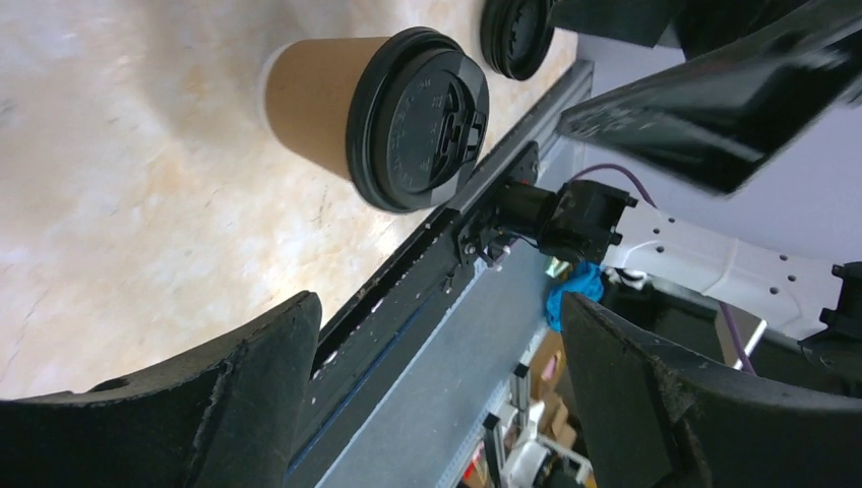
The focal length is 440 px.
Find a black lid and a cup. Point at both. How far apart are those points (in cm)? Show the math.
Black lid: pixel (417, 119), depth: about 19.9 cm
Cup: pixel (375, 101), depth: about 18.5 cm
Gap across the image: about 1.7 cm
Depth gap = 19.9 - 18.5 = 1.4 cm
Distance = sqrt(gap across the image^2 + depth gap^2) = sqrt(1.7^2 + 1.4^2) = 2.2 cm
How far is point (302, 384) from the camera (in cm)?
12.9
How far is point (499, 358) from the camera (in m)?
0.785
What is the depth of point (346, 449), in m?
0.442
